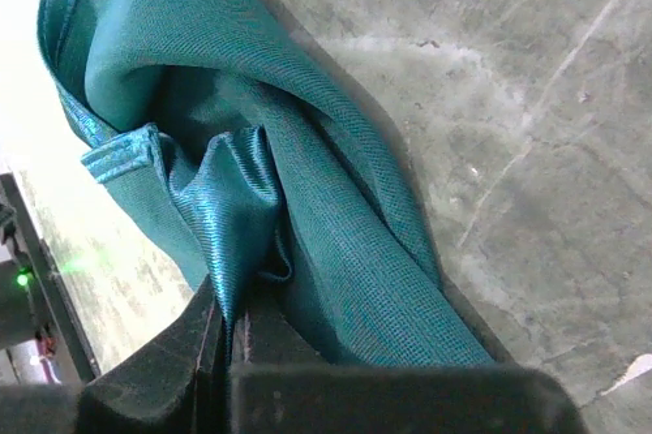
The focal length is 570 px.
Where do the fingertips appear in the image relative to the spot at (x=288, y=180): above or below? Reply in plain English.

In the image, the fingertips are below the spot at (x=288, y=180).

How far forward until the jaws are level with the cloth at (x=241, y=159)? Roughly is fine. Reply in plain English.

About 1 centimetre, forward only.

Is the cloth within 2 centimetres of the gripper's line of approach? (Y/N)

N

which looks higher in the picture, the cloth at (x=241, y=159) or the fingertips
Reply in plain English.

In the picture, the cloth at (x=241, y=159) appears higher than the fingertips.

